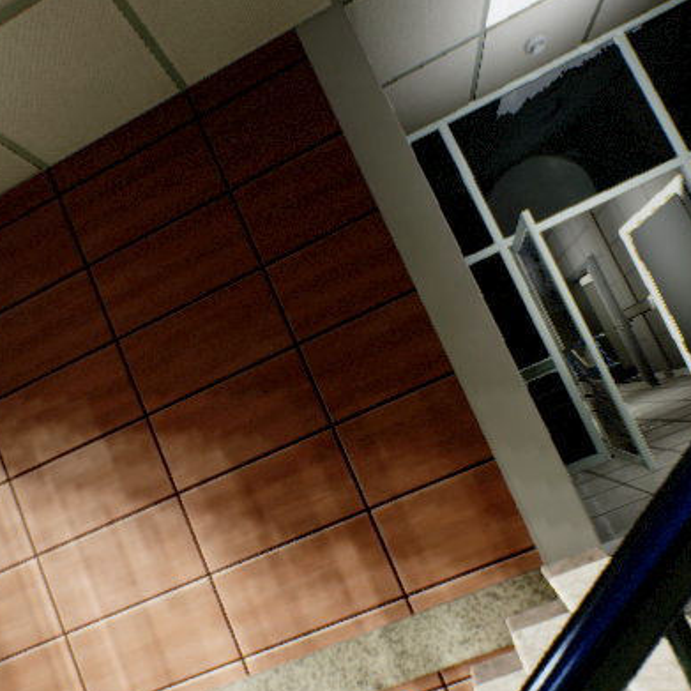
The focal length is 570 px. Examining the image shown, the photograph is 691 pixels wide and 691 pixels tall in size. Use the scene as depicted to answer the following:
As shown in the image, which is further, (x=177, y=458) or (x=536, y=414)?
(x=177, y=458)

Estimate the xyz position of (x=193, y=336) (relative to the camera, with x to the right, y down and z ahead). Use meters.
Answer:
(-0.90, -0.04, 3.31)

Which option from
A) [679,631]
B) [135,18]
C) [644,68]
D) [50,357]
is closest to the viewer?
[679,631]

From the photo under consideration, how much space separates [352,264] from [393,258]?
23cm

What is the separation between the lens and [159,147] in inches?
137

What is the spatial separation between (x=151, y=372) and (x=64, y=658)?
1810 millimetres

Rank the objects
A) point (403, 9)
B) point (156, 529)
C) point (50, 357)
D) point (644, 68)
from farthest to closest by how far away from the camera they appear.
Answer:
point (644, 68) → point (403, 9) → point (50, 357) → point (156, 529)

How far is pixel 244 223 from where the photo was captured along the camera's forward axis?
11.0ft

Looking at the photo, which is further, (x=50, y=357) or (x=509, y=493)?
(x=50, y=357)

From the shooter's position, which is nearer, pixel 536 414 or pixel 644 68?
pixel 536 414

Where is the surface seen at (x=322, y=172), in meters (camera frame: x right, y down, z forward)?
(-0.14, -0.97, 3.32)

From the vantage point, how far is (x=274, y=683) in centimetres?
298

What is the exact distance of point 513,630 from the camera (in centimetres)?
270

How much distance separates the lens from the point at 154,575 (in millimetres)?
3166

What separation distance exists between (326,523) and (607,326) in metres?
9.64

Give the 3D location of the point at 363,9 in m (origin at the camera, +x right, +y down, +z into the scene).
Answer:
(0.09, -1.98, 3.55)

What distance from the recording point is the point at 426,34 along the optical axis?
4.06m

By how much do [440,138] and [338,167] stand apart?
2340 mm

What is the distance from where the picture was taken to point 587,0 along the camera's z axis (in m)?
4.59

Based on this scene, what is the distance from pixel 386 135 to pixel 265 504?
2.18 meters

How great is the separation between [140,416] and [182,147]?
1634 millimetres

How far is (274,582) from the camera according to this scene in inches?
121

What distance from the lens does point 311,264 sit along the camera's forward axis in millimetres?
3265
